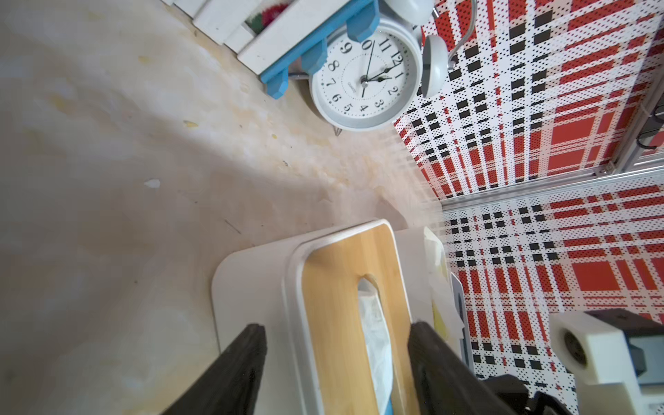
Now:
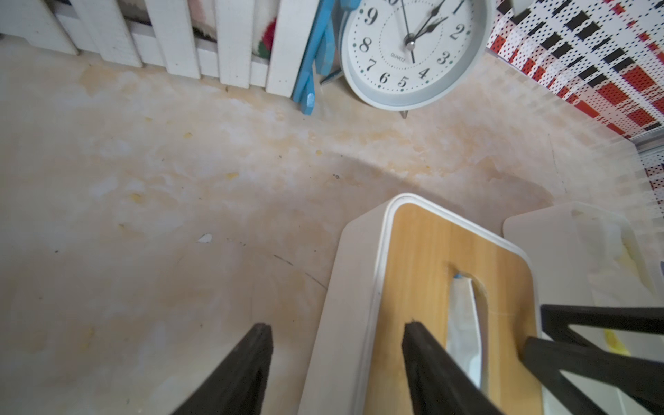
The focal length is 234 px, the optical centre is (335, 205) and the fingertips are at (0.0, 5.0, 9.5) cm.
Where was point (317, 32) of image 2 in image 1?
[314, 38]
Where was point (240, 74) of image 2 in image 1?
[221, 29]
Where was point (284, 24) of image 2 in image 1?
[291, 15]
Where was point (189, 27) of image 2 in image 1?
out of view
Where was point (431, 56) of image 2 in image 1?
[373, 98]
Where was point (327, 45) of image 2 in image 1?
[322, 53]
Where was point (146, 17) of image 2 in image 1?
out of view
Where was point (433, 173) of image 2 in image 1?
[349, 186]
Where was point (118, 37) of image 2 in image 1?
out of view
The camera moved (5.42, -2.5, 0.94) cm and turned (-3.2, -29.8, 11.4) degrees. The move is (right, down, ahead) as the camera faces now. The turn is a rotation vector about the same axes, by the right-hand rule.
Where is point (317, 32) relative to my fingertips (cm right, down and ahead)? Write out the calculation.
In image 1: (314, 38)
Lens distortion: small
Corrected for the turn = (314, 38) rotated by (3.2, 29.8, -11.4) degrees = (404, 3)
Parallax in x = 404 - 317 = 87 px
Pixels from centre = 404 - 335 = 69 px
Depth = (focal length · move right - pixels from centre · move ahead) / parallax = (234 · 5.42 - 69 · 0.94) / 87 = (1268.28 - 64.86) / 87 = 1203.42 / 87 = 13.8 cm
Right of the camera ≈ -1.1 cm
Down from the camera ≈ -9.5 cm
From the fingertips = (right, down, depth) - fingertips = (-1.1, -9.5, 13.8) - (0.0, 5.0, 9.5) = (-1.1, -14.5, 4.3) cm
Between the fingers? no
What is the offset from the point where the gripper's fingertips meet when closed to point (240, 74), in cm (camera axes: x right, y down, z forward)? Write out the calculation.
In image 1: (221, 29)
Lens distortion: small
Corrected for the turn = (221, 29) rotated by (3.2, 29.8, -11.4) degrees = (318, 46)
Parallax in x = 318 - 240 = 78 px
Pixels from centre = 318 - 335 = -17 px
Depth = (focal length · move right - pixels from centre · move ahead) / parallax = (234 · 5.42 - (-17) · 0.94) / 78 = (1268.28 - (-15.98)) / 78 = 1284.26 / 78 = 16.5 cm
Right of the camera ≈ -6.7 cm
Down from the camera ≈ -8.7 cm
From the fingertips = (right, down, depth) - fingertips = (-6.7, -8.7, 16.5) - (0.0, 5.0, 9.5) = (-6.7, -13.7, 7.0) cm
Between the fingers? no
